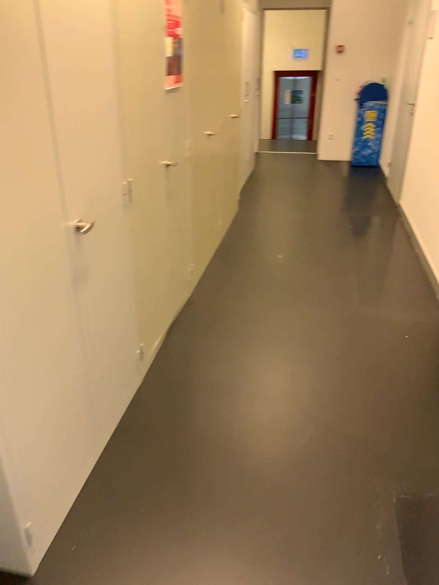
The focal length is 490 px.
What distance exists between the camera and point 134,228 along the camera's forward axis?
6.97 feet

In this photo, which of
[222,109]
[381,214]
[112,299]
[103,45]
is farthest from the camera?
[381,214]

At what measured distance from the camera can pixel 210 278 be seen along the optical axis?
3469mm

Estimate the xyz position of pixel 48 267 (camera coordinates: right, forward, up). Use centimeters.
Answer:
(-50, 143, 6)

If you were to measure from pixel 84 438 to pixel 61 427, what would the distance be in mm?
227

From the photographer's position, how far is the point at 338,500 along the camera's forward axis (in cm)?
177

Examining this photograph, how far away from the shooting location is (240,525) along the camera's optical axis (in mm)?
1670

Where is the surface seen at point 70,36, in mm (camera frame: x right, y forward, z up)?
(-434, 1434, 734)

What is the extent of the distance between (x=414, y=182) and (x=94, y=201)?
356cm

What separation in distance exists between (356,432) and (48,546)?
1272mm

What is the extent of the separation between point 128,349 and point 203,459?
0.59 m

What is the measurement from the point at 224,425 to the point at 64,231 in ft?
3.66

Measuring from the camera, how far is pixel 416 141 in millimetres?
4367

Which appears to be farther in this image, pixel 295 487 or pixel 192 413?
pixel 192 413

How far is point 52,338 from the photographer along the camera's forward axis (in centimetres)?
150

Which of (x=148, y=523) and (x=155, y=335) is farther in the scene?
(x=155, y=335)

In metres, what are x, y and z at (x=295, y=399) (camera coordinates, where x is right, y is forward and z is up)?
(0.36, 2.28, -0.53)

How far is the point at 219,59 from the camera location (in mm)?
3660

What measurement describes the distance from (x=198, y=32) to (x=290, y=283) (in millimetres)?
1704

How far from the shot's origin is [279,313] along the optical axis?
3.03m

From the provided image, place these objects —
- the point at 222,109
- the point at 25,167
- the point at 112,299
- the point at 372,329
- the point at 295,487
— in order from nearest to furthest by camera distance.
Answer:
the point at 25,167 → the point at 295,487 → the point at 112,299 → the point at 372,329 → the point at 222,109

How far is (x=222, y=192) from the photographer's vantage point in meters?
4.17

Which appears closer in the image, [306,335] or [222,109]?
[306,335]
